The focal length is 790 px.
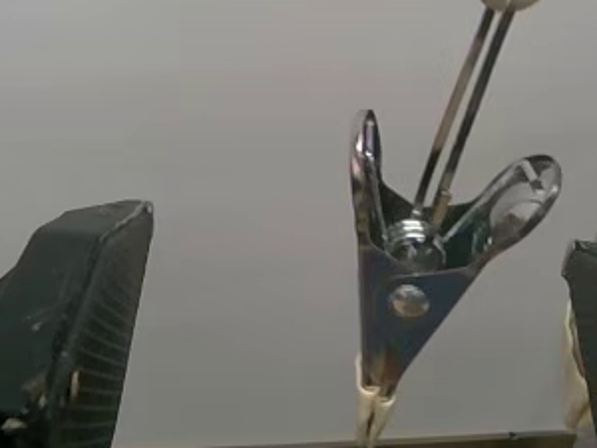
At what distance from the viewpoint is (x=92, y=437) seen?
7.7cm

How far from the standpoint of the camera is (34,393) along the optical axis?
2.49 inches

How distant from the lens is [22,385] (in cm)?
6.4

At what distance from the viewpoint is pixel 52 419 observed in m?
0.07
